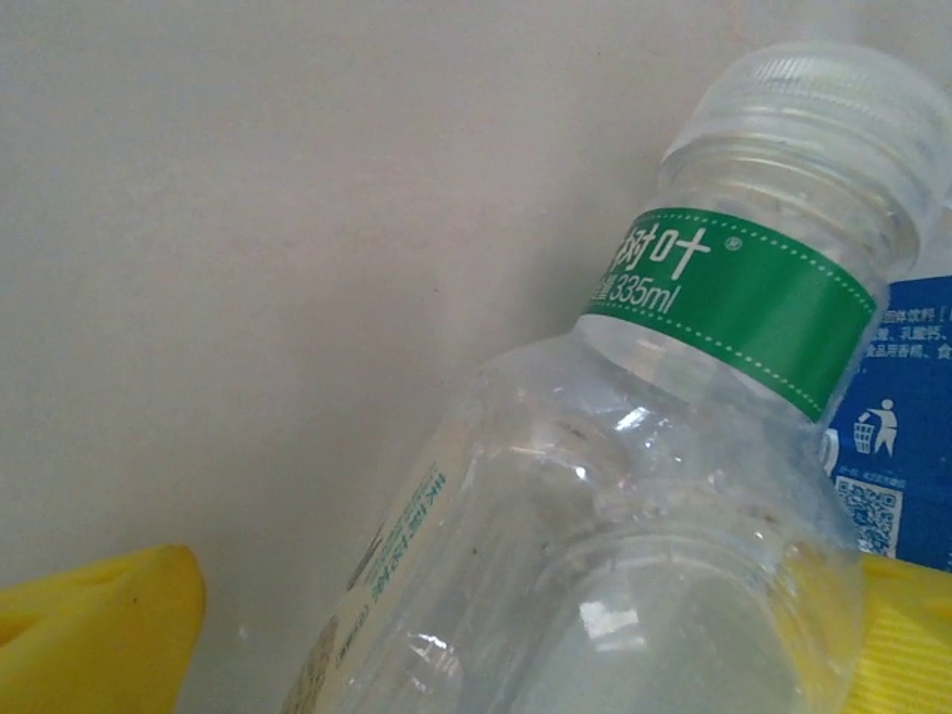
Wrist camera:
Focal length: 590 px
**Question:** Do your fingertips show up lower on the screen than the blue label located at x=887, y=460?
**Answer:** yes

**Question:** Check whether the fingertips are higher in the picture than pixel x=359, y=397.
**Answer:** no

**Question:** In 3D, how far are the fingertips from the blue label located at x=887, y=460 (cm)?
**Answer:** 6.4 cm

